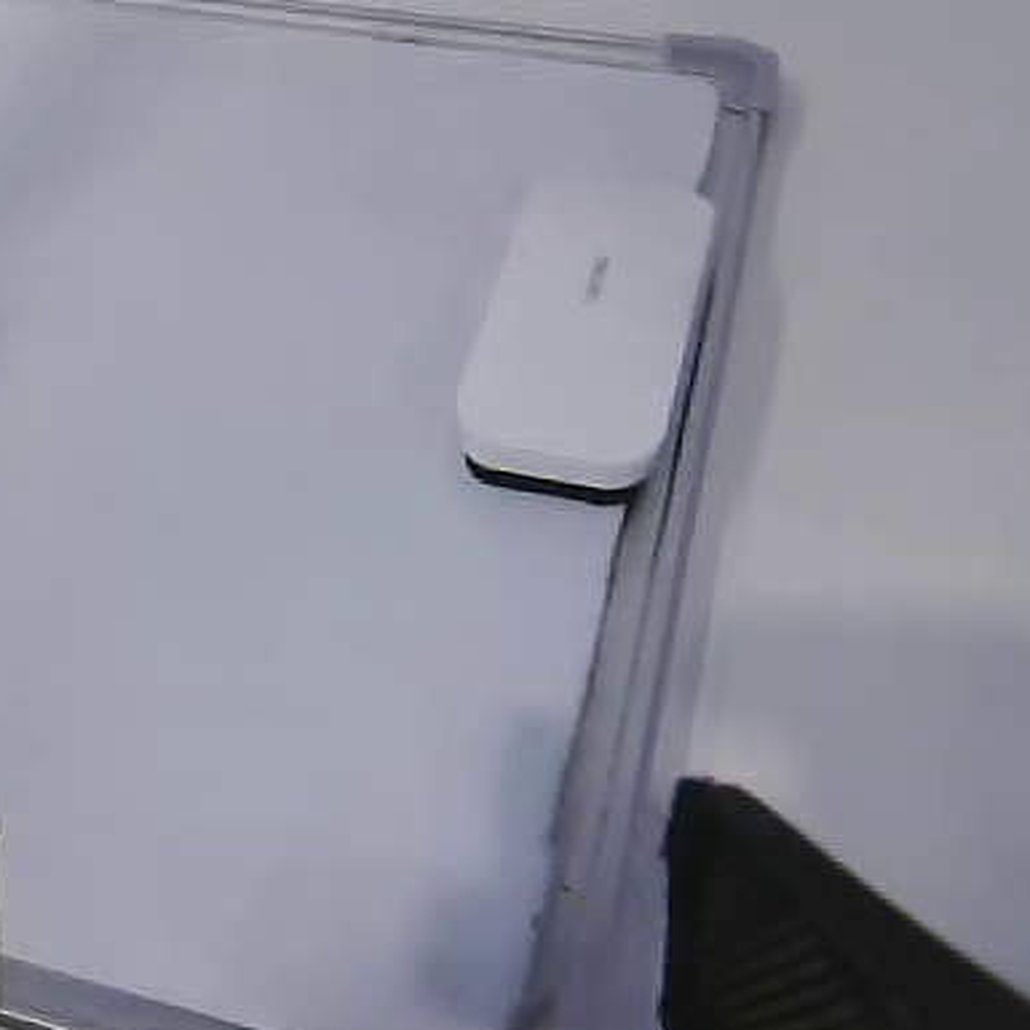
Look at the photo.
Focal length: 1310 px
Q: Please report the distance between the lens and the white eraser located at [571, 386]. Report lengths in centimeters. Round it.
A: ~39 centimeters.
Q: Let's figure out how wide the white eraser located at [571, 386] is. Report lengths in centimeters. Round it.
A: ~6 centimeters.
